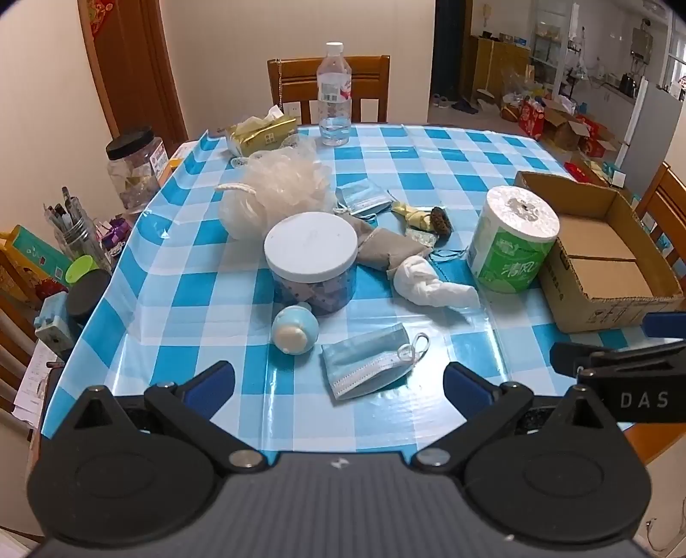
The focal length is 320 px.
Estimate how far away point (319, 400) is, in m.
0.295
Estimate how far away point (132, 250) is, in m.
0.378
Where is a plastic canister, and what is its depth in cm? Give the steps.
Position in the image: (311, 250)
Opposite edges: (267, 263), (354, 263)
Span in pixels = 354 − 267 = 87 px
Real span ≈ 8.8 cm
Depth = focal length × real span ÷ span in pixels = 320 × 8.8 ÷ 87 = 32.4 cm
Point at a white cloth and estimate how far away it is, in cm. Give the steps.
Position in the image: (418, 283)
Opposite edges: (397, 268), (464, 307)
Span in pixels = √((464 − 397)² + (307 − 268)²) = 78 px
Real span ≈ 8.7 cm
Depth = focal length × real span ÷ span in pixels = 320 × 8.7 ÷ 78 = 35.7 cm
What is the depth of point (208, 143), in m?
0.680
